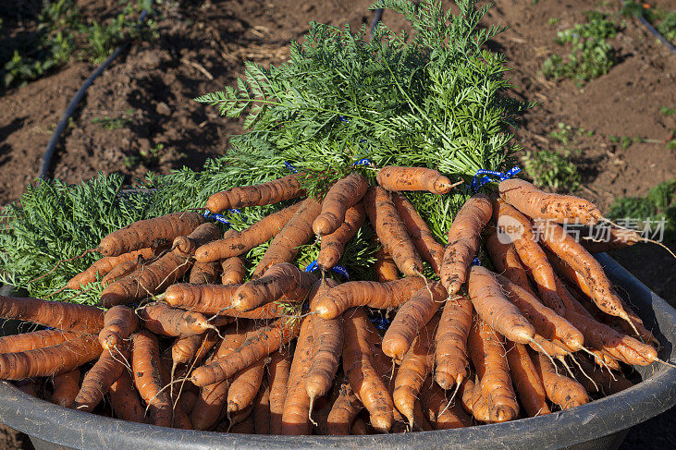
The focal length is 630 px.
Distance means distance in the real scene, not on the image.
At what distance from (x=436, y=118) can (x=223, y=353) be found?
152 centimetres

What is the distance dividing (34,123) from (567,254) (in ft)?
17.2

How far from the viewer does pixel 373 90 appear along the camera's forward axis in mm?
3120

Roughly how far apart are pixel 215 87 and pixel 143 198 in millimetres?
3616

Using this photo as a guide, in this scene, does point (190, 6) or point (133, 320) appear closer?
point (133, 320)

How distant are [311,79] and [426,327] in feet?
4.69

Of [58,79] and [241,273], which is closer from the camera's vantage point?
[241,273]

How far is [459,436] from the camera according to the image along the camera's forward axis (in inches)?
75.4

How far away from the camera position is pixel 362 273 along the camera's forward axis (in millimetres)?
2896

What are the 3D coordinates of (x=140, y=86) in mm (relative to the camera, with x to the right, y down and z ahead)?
(-2022, -1417, 6437)

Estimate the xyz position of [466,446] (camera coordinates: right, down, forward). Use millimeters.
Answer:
(387, 668, 1898)

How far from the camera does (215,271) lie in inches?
113

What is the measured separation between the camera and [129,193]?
360cm

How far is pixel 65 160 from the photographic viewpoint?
5.40 metres

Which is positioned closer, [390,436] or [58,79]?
[390,436]

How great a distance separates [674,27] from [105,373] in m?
8.28

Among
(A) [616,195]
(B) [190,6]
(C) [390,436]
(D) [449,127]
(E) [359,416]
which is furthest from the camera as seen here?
(B) [190,6]

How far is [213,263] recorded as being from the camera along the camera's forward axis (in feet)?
9.42

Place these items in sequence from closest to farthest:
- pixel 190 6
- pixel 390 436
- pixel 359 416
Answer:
pixel 390 436 → pixel 359 416 → pixel 190 6

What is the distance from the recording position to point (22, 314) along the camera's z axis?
2484 millimetres

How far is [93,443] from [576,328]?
1732mm

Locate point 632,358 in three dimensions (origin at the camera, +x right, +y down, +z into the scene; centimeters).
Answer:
(114, 52, 244)

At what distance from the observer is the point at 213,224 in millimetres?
3069
